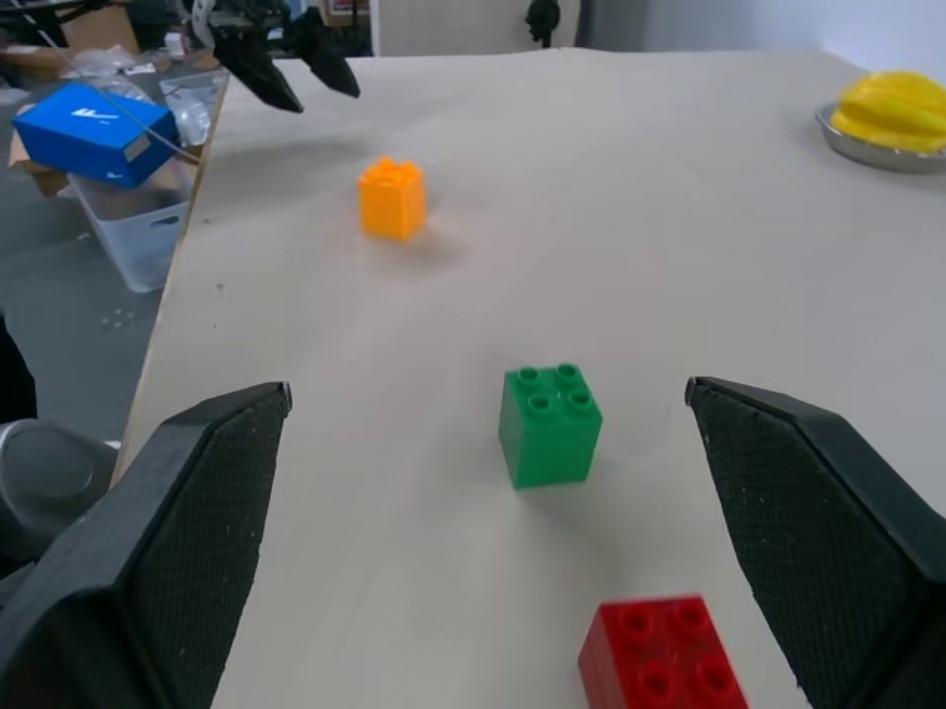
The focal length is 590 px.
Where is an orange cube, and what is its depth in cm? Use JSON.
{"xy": [392, 192], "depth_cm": 34.8}
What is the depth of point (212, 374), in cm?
27.4
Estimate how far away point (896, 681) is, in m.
0.060
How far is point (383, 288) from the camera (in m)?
0.328
